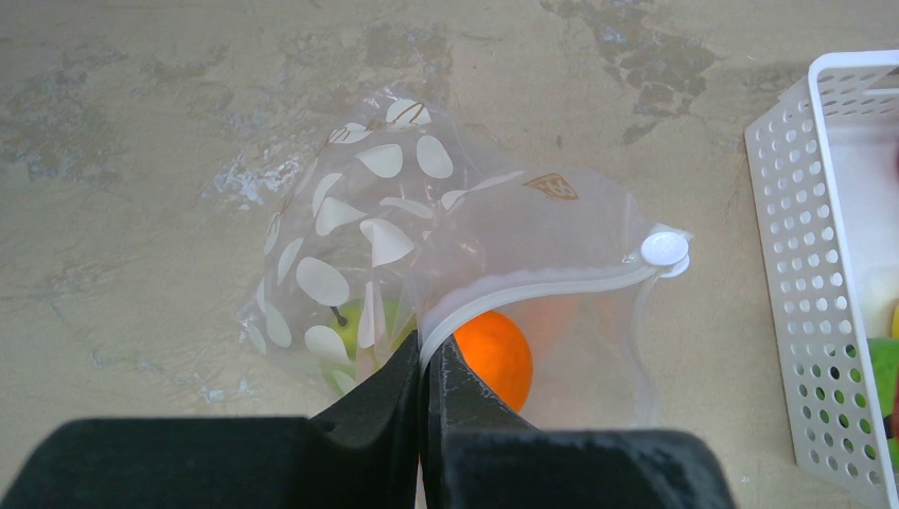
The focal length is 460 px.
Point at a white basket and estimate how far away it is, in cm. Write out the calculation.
Location: (822, 142)
Opposite edges: (822, 56), (822, 477)
Size in pixels = 477 - 56 = 421 px
Real size: about 28.1 cm
Distance from the camera = focal length * real size / size in pixels = 460 * 28.1 / 421 = 30.7 cm
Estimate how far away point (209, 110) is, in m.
0.370
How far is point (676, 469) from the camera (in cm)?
3.1
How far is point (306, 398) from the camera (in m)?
0.335
